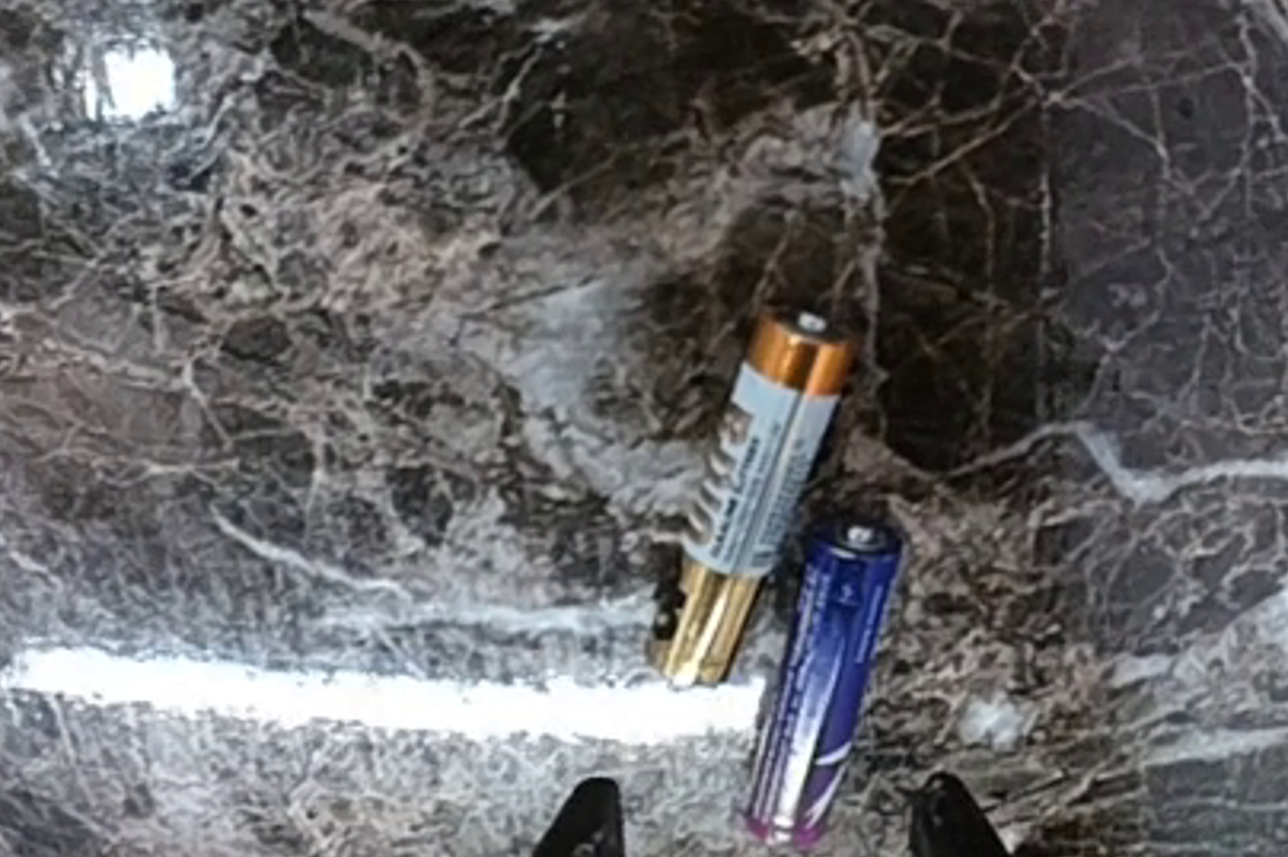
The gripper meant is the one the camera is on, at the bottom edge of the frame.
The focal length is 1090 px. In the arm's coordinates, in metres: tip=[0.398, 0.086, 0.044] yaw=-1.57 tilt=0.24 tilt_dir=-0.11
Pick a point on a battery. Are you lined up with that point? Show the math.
Battery: at (852, 552)
Where the gripper would land: (762, 692)
Gap right in the image ~ 0.010 m
Gap up in the image ~ 0.018 m
Image right, in the arm's axes = (cos(yaw), sin(yaw)) = (cos(-1.57), sin(-1.57)) = (0.001, -1.000)
Image up, in the arm's axes = (-sin(yaw), cos(yaw)) = (1.000, 0.001)
Move = gap right * image right + gap up * image up = 0.010 * (0.001, -1.000) + 0.018 * (1.000, 0.001) = (0.018, -0.010) m
Goal = tip + move = (0.398, 0.086) + (0.018, -0.010) = (0.416, 0.076) m
Distance to move = sqrt(0.018**2 + (-0.010)**2) = 0.021 m
Lined up (within 0.02 m)? 0.021 >= 0.02, so no
